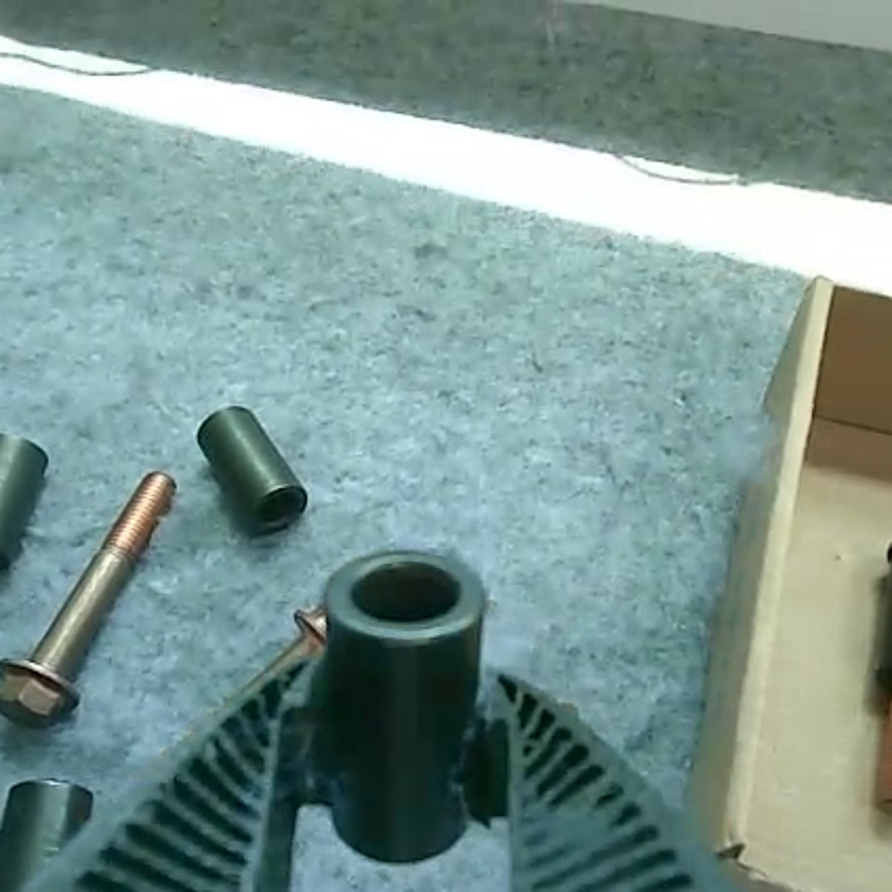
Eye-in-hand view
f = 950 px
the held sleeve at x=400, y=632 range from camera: 105 millimetres
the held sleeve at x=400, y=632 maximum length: 39 millimetres
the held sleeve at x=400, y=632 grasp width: 20 millimetres
